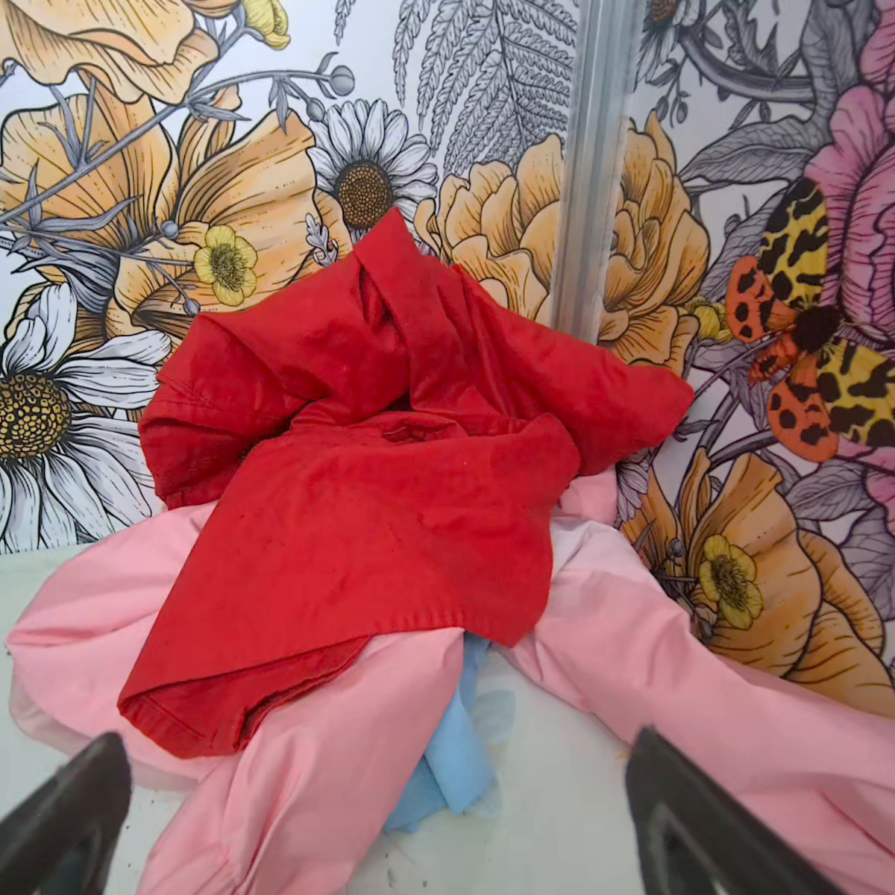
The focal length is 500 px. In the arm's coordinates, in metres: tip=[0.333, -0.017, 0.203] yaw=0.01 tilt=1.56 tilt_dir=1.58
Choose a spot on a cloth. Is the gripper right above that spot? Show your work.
Cloth: at (875, 796)
Where the gripper would land: below the picture
Offset right in the picture ≈ 0.198 m
Offset up in the picture ≈ 0.060 m
Picture right, in the arm's axes = (cos(yaw), sin(yaw)) = (cos(0.01), sin(0.01)) = (1.000, 0.010)
Picture up, in the arm's axes = (-sin(yaw), cos(yaw)) = (-0.010, 1.000)
Move = offset right · picture right + offset up · picture up = 0.198 · (1.000, 0.010) + 0.060 · (-0.010, 1.000) = (0.197, 0.062) m
New position = tip + move = (0.333, -0.017) + (0.197, 0.062) = (0.530, 0.045) m
Distance to move = √(0.197² + 0.062²) = 0.207 m
Lined up (within 0.02 m)? 0.207 ≥ 0.02, so no
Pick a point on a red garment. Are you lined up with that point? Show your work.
Red garment: at (388, 421)
Where the gripper would land: below the picture
Offset right in the picture ≈ 0.008 m
Offset up in the picture ≈ 0.309 m
Picture right, in the arm's axes = (cos(yaw), sin(yaw)) = (cos(0.01), sin(0.01)) = (1.000, 0.010)
Picture up, in the arm's axes = (-sin(yaw), cos(yaw)) = (-0.010, 1.000)
Move = offset right · picture right + offset up · picture up = 0.008 · (1.000, 0.010) + 0.309 · (-0.010, 1.000) = (0.005, 0.309) m
New position = tip + move = (0.333, -0.017) + (0.005, 0.309) = (0.338, 0.292) m
Distance to move = √(0.005² + 0.309²) = 0.309 m
Lined up (within 0.02 m)? 0.309 ≥ 0.02, so no
